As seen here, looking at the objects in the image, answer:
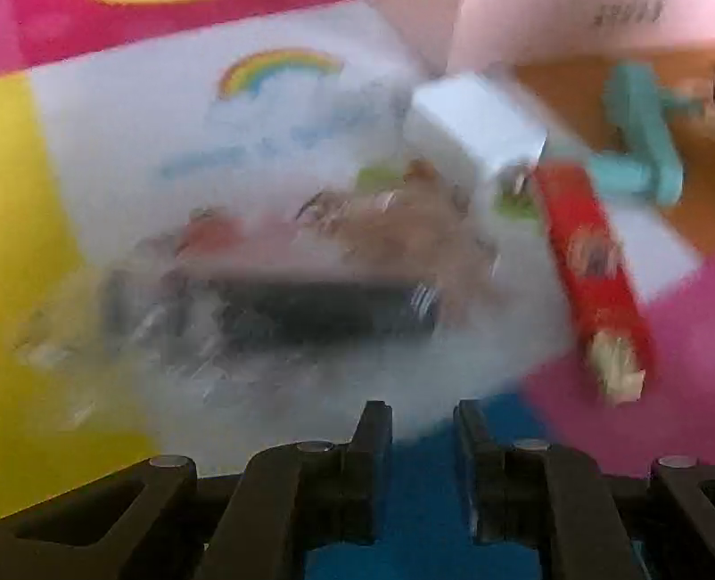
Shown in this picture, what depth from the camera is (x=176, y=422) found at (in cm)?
16.8

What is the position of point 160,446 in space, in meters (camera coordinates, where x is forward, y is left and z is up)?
(0.162, 0.051, -0.040)

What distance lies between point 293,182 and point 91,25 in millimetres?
134

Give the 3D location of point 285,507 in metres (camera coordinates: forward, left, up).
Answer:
(0.084, 0.010, -0.029)

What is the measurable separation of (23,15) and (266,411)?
225 millimetres

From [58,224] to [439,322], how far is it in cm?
12.4

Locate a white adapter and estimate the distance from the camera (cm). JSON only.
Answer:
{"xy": [476, 120], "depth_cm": 22.0}

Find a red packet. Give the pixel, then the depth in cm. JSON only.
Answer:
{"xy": [595, 281], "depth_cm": 19.0}

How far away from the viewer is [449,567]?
0.495 feet

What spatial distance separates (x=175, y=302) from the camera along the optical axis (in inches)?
7.40

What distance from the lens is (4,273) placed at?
0.605 feet

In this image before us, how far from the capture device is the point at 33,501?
147 millimetres

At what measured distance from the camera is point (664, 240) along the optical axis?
0.226 meters

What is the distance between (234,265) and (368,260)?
0.135 feet

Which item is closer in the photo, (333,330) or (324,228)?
(333,330)

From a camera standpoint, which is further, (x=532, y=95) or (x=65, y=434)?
(x=532, y=95)

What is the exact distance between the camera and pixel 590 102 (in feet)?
0.889

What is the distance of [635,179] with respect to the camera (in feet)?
0.748

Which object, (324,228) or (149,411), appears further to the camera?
(324,228)
